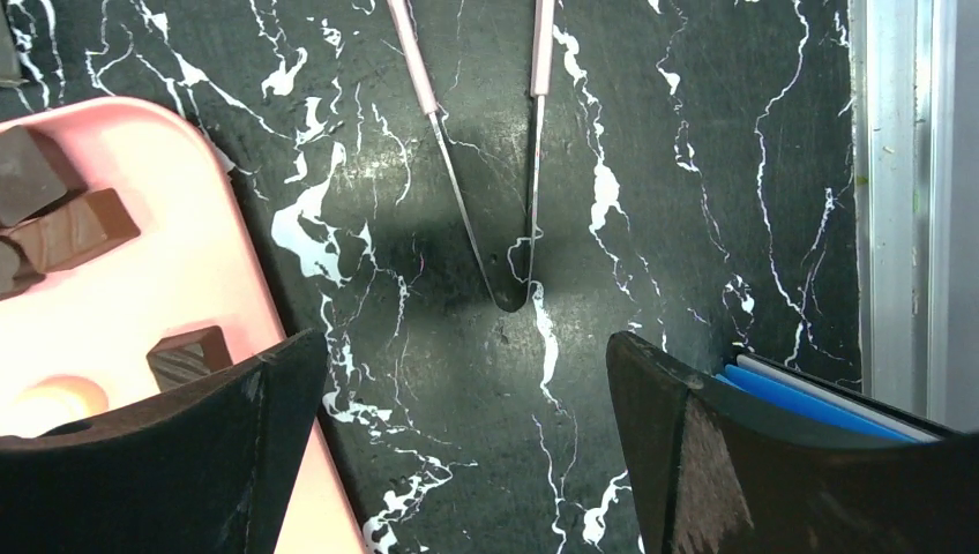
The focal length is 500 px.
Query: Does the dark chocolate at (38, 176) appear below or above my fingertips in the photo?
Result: above
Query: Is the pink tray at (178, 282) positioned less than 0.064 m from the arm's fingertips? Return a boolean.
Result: false
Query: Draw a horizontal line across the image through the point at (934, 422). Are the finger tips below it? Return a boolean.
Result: false
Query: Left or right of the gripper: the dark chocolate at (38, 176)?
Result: left
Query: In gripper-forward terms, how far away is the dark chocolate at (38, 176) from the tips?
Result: approx. 2.5 in
